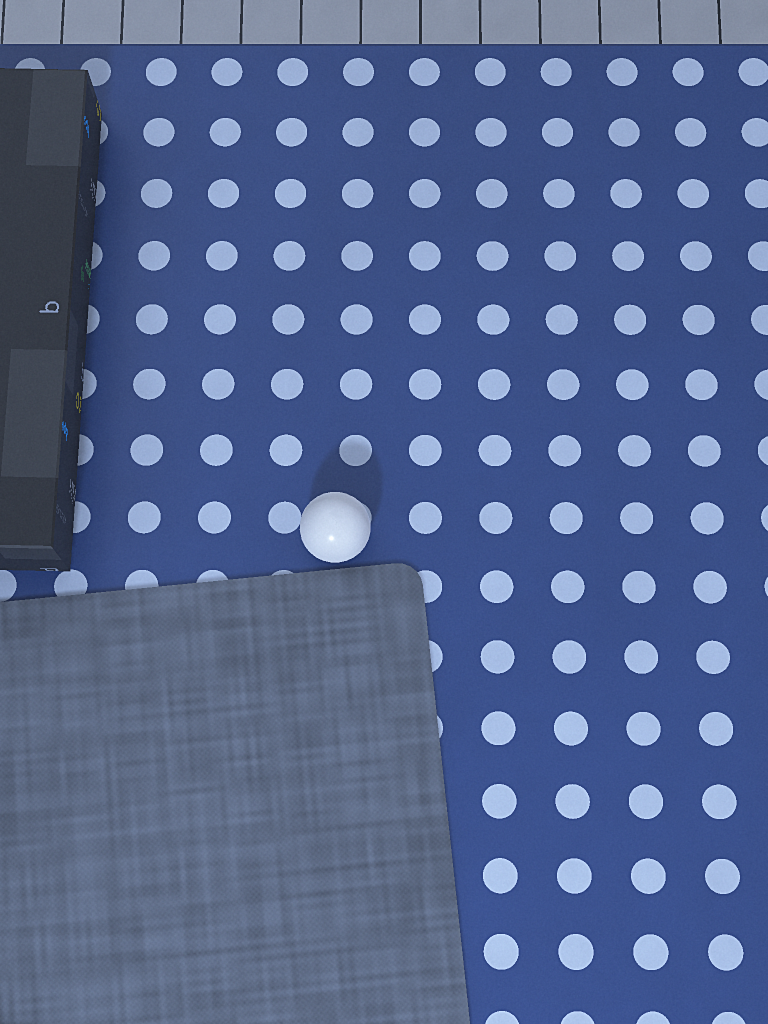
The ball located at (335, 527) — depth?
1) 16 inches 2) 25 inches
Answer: 2
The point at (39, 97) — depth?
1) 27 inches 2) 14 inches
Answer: 1
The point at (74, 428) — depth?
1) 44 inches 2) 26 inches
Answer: 2
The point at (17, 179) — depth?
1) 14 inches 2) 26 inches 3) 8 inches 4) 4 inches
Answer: 2
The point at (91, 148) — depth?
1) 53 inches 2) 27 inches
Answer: 2
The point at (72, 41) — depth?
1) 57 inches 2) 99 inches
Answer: 1
